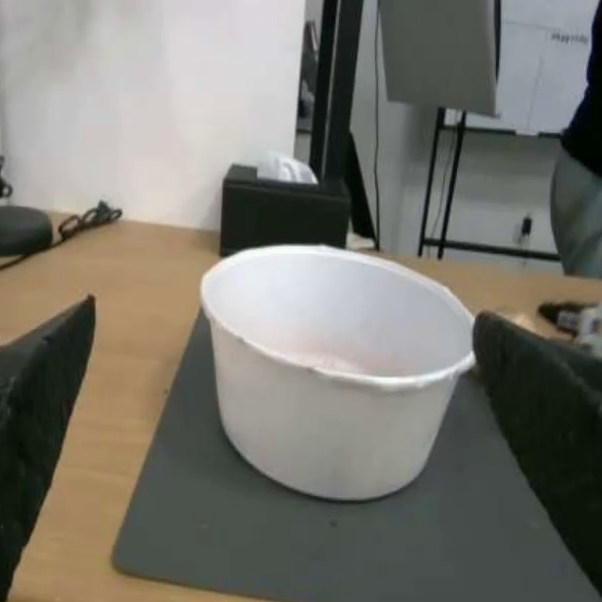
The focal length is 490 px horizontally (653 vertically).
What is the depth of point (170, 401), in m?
0.450
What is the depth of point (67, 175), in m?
0.865
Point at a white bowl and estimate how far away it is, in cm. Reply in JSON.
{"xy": [344, 350], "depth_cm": 50.7}
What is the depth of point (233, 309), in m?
0.459
